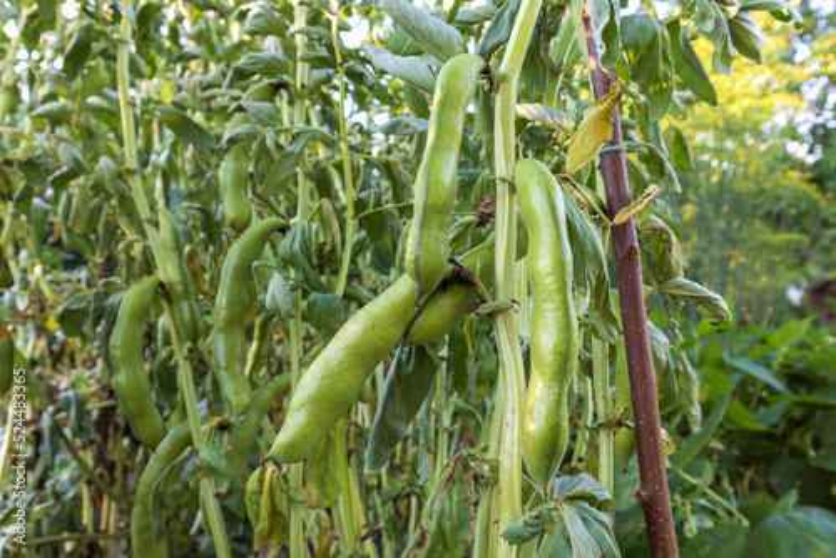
Operator: How long does the green leaf seen at (591,271) measure from end to end, in cm?
Robot: 8.1 cm
Operator: What's the span of the green bean pod seen at (547,319) along its longest direction, in cm?
Robot: 14.8 cm
Operator: In the real world, how wide is the curved bean pod seen at (438,174), in cm?
Robot: 1.9 cm
Operator: How wide is the green bean pod seen at (547,319) from the gripper's point of view, in cm?
Robot: 2.1 cm
